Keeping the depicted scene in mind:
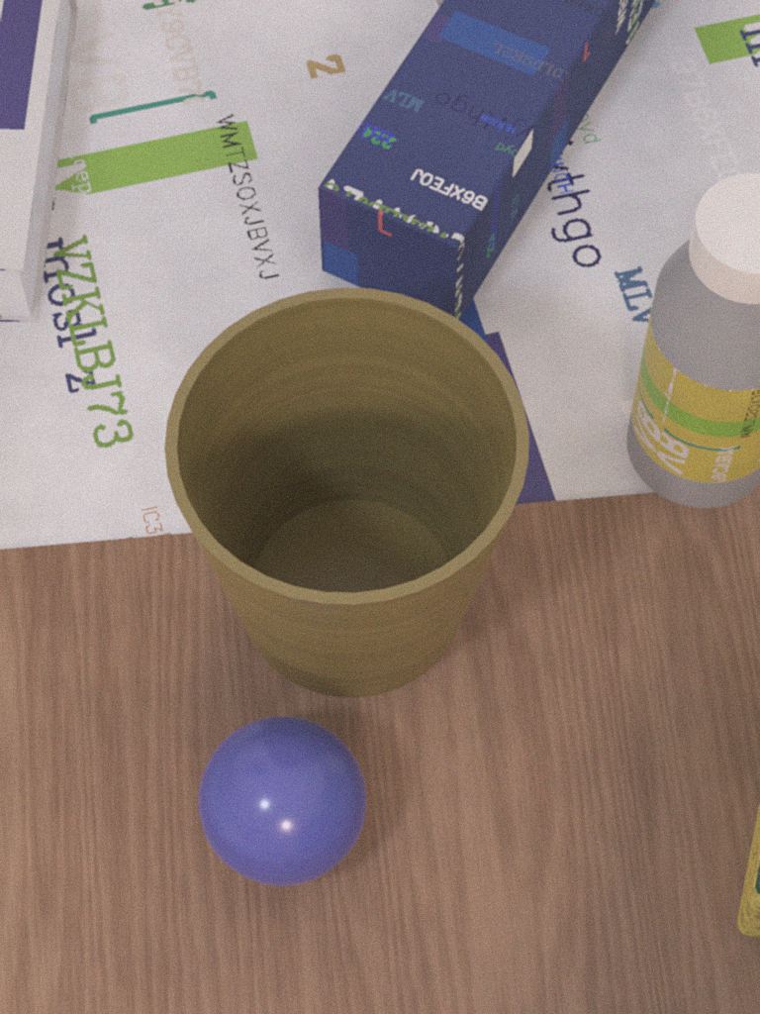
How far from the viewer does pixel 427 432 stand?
568 millimetres

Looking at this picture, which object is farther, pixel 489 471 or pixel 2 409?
pixel 2 409

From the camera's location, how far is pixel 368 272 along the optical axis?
2.076 feet

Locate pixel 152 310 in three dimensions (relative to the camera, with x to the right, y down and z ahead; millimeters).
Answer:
(-68, -59, 640)

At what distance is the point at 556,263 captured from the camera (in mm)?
647

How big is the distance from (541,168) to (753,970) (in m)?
0.250

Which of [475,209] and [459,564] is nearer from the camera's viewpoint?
[459,564]

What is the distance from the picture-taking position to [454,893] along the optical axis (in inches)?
21.78

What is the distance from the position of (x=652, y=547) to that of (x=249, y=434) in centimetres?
12.2

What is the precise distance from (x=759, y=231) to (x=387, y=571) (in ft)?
0.473

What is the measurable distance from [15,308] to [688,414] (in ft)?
0.674

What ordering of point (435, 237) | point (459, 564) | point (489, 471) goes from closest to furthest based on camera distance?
point (459, 564)
point (489, 471)
point (435, 237)

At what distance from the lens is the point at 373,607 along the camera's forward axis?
1.642 ft

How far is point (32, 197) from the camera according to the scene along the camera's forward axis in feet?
2.051

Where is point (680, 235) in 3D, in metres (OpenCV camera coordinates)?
(0.092, -0.083, 0.652)

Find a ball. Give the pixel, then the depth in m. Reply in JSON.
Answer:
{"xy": [282, 801], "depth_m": 0.521}

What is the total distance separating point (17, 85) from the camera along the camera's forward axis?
2.115 feet

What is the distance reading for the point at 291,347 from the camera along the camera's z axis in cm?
54.7
